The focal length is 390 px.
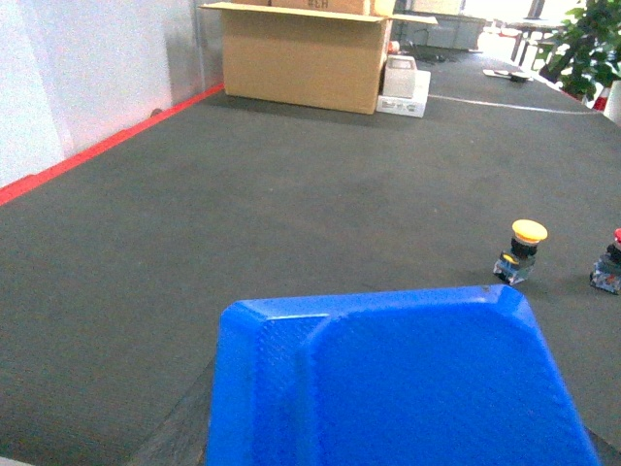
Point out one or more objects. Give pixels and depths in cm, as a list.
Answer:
- dark mat (243, 213): 62.8 cm

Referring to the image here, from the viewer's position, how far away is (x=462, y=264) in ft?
1.782

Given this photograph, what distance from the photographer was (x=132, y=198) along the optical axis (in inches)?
25.46

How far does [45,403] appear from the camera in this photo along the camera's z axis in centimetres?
34.2

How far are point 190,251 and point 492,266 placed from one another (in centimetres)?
41.3

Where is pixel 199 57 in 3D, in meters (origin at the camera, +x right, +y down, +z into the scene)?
(-0.371, -0.579, 1.226)

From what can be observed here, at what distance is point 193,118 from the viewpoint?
101.7cm

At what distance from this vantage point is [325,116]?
110.6 centimetres

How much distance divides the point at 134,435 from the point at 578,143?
4.063 ft

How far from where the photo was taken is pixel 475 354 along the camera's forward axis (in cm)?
6.5

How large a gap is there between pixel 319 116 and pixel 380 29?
0.888ft

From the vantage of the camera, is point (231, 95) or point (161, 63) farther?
point (231, 95)

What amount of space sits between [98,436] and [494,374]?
14.34 inches

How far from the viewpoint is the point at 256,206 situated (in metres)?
0.650

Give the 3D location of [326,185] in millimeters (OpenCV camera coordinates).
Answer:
(15, -106, 734)

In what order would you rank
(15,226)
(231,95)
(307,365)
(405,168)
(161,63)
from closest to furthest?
(307,365), (15,226), (405,168), (161,63), (231,95)

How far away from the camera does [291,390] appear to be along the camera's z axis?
0.065 metres

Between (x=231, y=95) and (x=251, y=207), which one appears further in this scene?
(x=231, y=95)
